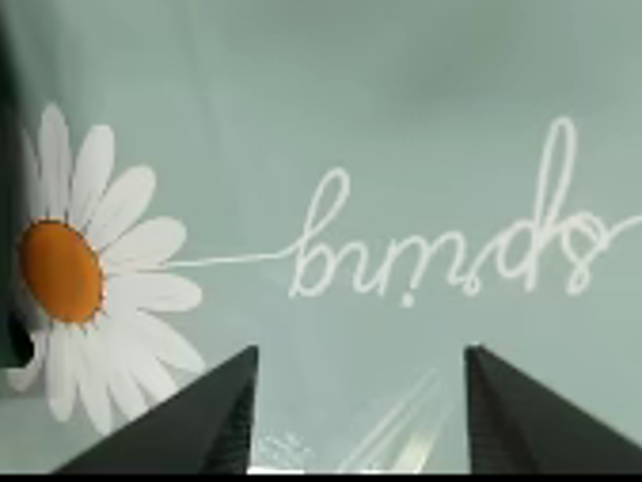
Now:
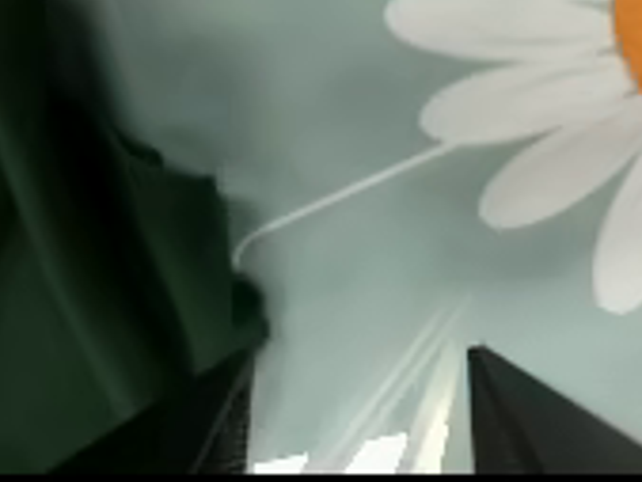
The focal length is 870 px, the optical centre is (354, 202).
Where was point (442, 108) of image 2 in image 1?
out of view
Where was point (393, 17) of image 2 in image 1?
out of view
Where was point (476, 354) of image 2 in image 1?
on the gripper
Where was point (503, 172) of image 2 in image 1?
out of view
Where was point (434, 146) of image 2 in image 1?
out of view
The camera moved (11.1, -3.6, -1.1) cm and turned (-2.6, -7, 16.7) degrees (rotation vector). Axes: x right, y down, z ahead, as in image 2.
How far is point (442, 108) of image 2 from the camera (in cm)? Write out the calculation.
Same point in image 1: out of view, so can't triangulate
Depth by eye: about 17.6 cm
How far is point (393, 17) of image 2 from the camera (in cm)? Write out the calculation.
Same point in image 1: out of view, so can't triangulate
Depth by eye: about 17.2 cm
